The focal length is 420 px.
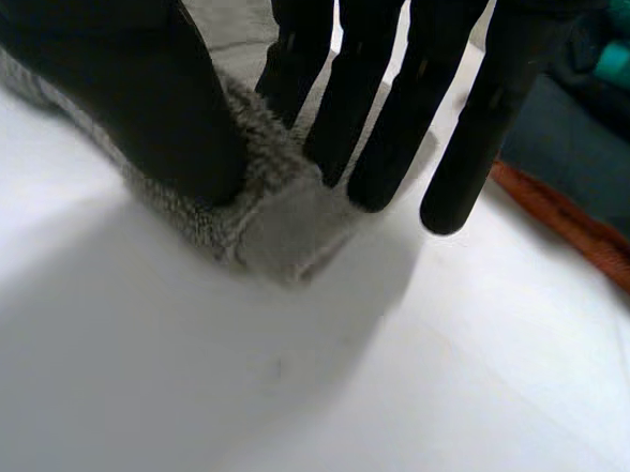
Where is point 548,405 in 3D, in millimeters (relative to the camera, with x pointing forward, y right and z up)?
(154, 85, -62)

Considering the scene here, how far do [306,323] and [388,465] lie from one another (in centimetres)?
4.3

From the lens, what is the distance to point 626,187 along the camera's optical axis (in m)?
0.20

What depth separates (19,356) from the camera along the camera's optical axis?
8.6 centimetres

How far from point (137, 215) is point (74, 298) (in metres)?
0.03

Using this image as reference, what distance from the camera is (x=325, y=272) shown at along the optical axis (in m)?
0.14

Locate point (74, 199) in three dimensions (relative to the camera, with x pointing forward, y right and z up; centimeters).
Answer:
(11.4, -6.6, 1.0)

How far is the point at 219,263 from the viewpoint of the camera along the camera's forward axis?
122mm

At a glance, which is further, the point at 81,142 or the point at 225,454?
the point at 81,142

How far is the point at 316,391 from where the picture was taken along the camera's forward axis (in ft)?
0.37

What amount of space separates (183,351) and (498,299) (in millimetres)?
137

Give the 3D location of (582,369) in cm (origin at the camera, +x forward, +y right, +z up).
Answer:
(17.9, 11.3, -5.7)

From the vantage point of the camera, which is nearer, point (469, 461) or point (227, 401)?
point (227, 401)

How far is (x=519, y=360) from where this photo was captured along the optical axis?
16.3 centimetres

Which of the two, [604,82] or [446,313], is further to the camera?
[604,82]

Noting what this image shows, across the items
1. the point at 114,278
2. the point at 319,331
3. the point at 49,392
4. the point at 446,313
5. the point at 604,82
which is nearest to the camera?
the point at 49,392

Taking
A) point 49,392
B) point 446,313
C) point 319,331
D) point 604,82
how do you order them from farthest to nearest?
1. point 604,82
2. point 446,313
3. point 319,331
4. point 49,392

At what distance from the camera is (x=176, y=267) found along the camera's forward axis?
0.378 ft

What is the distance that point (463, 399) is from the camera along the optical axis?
137mm

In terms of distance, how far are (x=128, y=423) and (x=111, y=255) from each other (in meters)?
0.04

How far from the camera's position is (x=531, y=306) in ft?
0.63

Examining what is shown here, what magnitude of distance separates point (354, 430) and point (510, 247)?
148 mm

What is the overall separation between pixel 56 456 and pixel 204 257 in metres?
0.06
